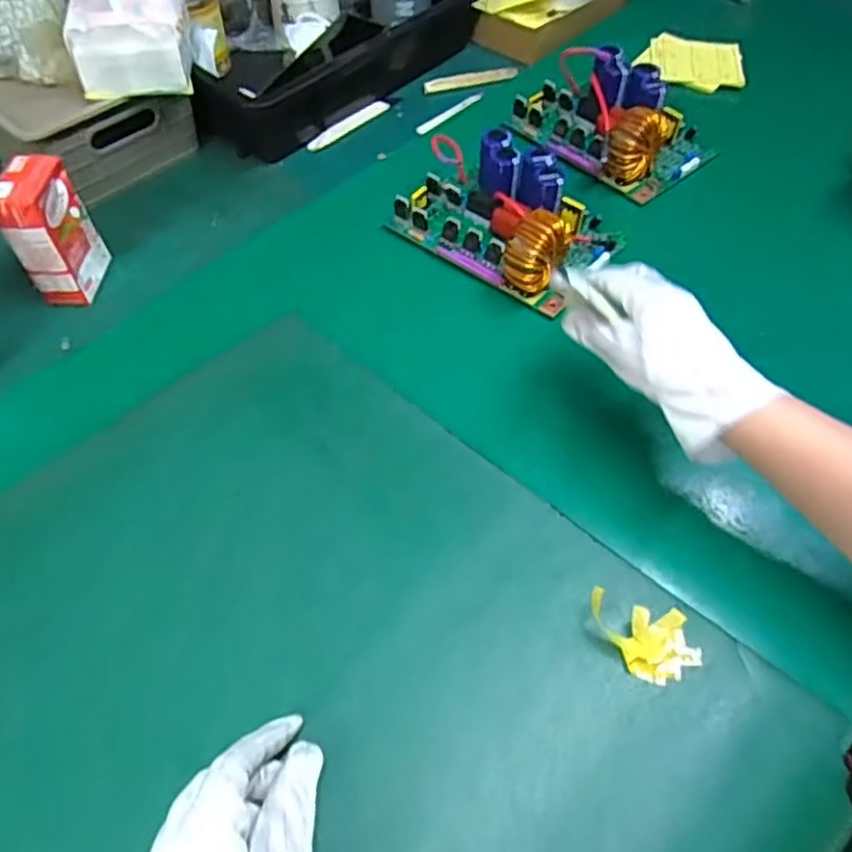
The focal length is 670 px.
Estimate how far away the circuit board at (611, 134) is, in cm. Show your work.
Endpoints: (546, 80), (698, 169)
True size ≈ 18.3 cm
Apparent size = √((698 - 546)² + (169 - 80)²) = 176 px
Depth = focal length × true size / apparent size = 670 × 18.3 / 176 = 69.7 cm
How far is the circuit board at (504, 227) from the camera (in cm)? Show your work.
Endpoints: (431, 145), (620, 248)
True size ≈ 19.7 cm
Apparent size = √((620 - 431)² + (248 - 145)²) = 215 px
Depth = focal length × true size / apparent size = 670 × 19.7 / 215 = 61.4 cm
